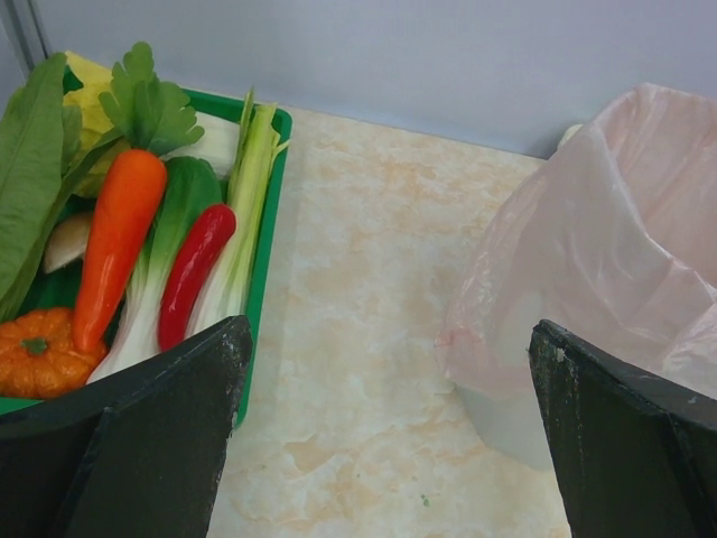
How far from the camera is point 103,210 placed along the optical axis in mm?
387

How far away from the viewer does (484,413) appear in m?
0.463

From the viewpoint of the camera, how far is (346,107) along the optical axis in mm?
679

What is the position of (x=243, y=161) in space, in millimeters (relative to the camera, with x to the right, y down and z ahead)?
(-110, -103, 473)

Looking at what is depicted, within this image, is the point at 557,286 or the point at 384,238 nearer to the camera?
the point at 557,286

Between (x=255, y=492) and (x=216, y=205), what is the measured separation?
23.5cm

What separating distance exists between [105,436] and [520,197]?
29.6 centimetres

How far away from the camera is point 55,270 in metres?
0.405

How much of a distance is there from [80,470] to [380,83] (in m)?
0.649

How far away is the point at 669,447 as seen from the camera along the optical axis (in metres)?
0.073

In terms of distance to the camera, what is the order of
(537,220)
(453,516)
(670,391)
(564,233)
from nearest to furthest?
(670,391), (564,233), (537,220), (453,516)

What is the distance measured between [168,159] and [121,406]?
0.427 meters

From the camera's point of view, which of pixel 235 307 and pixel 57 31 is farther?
pixel 57 31

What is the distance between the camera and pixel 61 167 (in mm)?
385

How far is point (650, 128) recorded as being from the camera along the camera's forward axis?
1.075 feet

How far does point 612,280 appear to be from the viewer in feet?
0.788

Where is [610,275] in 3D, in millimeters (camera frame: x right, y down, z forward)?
(130, 3, 241)
